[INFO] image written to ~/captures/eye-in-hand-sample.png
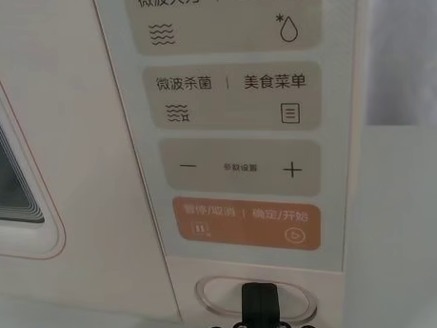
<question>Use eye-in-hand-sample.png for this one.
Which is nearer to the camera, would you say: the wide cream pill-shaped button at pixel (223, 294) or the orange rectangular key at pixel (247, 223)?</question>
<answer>orange rectangular key</answer>
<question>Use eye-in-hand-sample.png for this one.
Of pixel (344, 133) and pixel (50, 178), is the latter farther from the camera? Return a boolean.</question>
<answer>True</answer>
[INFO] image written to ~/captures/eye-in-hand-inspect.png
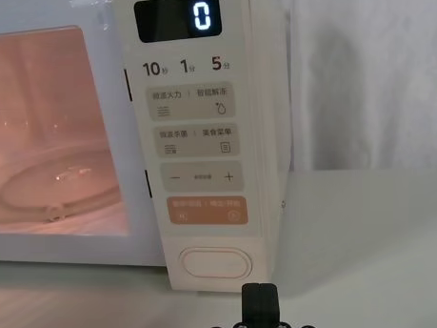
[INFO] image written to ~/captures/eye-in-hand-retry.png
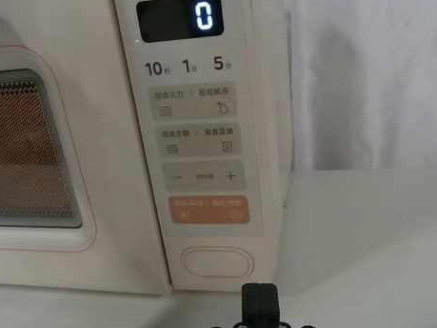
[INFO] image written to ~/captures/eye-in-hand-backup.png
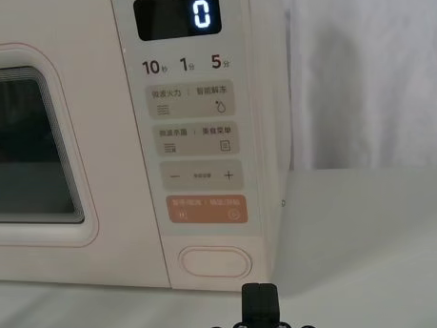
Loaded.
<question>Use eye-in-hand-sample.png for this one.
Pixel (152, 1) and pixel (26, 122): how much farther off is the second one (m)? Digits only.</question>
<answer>0.043</answer>
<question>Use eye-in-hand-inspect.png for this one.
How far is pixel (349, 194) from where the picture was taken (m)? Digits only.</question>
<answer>0.453</answer>
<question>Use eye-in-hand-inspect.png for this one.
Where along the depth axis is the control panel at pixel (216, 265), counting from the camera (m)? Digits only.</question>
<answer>0.290</answer>
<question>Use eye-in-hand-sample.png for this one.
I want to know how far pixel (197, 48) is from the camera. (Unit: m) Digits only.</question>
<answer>0.116</answer>
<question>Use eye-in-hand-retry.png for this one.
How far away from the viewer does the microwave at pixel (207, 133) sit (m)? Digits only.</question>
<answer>0.249</answer>
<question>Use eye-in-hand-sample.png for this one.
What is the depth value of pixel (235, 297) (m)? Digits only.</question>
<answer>0.175</answer>
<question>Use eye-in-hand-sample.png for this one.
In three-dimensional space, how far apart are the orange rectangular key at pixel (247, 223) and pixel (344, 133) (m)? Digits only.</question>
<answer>0.053</answer>
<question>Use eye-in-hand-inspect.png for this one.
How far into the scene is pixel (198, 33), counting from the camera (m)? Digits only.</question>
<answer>0.225</answer>
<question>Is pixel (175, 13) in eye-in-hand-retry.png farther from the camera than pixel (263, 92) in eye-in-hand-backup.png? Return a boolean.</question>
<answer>False</answer>
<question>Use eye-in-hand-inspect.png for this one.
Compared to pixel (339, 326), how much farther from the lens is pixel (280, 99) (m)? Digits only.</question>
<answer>0.123</answer>
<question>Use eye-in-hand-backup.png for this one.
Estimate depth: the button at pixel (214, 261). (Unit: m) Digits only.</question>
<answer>0.289</answer>
